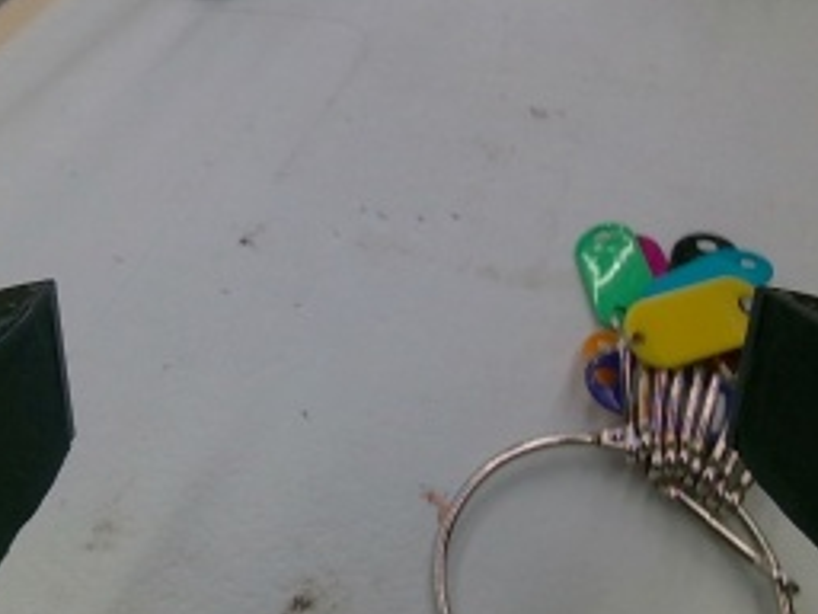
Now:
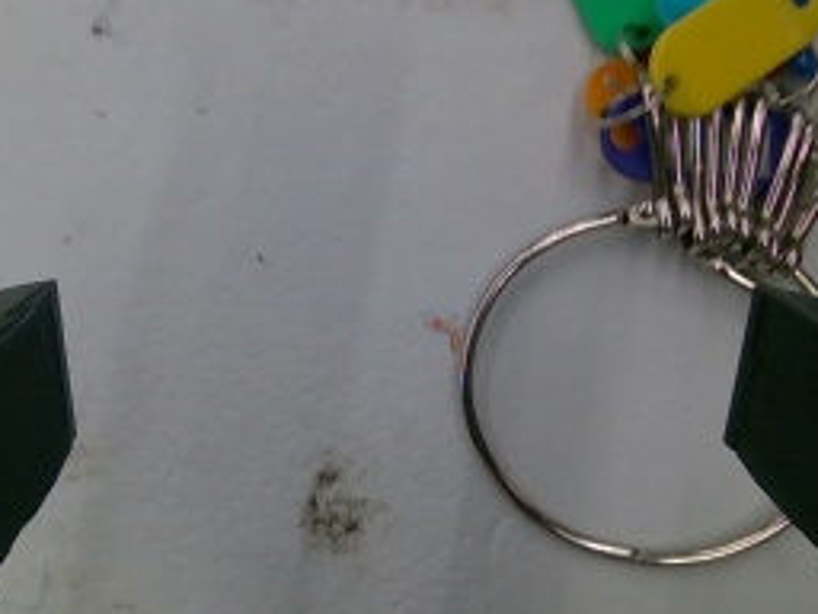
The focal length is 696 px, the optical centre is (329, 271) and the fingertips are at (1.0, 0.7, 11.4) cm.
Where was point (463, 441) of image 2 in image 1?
[429, 602]
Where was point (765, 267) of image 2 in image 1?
[713, 503]
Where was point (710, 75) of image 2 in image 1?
[672, 340]
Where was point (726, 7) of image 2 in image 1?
[686, 298]
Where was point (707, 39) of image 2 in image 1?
[670, 314]
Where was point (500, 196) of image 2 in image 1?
[503, 409]
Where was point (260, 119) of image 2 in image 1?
[337, 319]
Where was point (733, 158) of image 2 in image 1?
[690, 409]
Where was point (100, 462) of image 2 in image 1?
[116, 539]
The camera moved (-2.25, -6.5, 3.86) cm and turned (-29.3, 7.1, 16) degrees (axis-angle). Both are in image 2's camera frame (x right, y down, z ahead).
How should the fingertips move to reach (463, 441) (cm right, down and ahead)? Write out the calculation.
In image 1: (429, 602)
Lens distortion: small
With the camera's turn undone = (429, 602) rotated by (29.3, -7.1, -16) degrees = (368, 202)
Shift in y = 202 - 441 = -239 px
Pixels from centre = 202 - 271 = -69 px
Depth = (focal length * move down - pixels from centre * move ahead) / shift = (696 * (-6.5) - (-69) * 3.86) / (-239) = (-4524 - (-266.34)) / (-239) = -4257.66 / (-239) = 17.8 cm
Right of the camera = (x - centre x) * depth / focal length = (463 - 329) * 17.8 / 696 = 3.4 cm
Down from the camera = (y - centre y) * depth / focal length = (441 - 271) * 17.8 / 696 = 4.3 cm
Offset = (right, down, depth) - fingertips = (3.4, 4.3, 17.8) - (1.0, 0.7, 11.4) = (2.4, 3.6, 6.4) cm
Would the fingertips close on that exact spot? no
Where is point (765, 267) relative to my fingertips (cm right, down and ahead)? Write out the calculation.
In image 1: (713, 503)
Lens distortion: small
With the camera's turn undone = (713, 503) rotated by (29.3, -7.1, -16) degrees = (604, 42)
Shift in y = 42 - 267 = -225 px
Pixels from centre = 42 - 271 = -229 px
Depth = (focal length * move down - pixels from centre * move ahead) / shift = (696 * (-6.5) - (-229) * 3.86) / (-225) = (-4524 - (-883.94)) / (-225) = -3640.06 / (-225) = 16.2 cm
Right of the camera = (x - centre x) * depth / focal length = (765 - 329) * 16.2 / 696 = 10.1 cm
Down from the camera = (y - centre y) * depth / focal length = (267 - 271) * 16.2 / 696 = -0.1 cm
Offset = (right, down, depth) - fingertips = (10.1, -0.1, 16.2) - (1.0, 0.7, 11.4) = (9.1, -0.8, 4.8) cm
Would the fingertips close on that exact spot? no
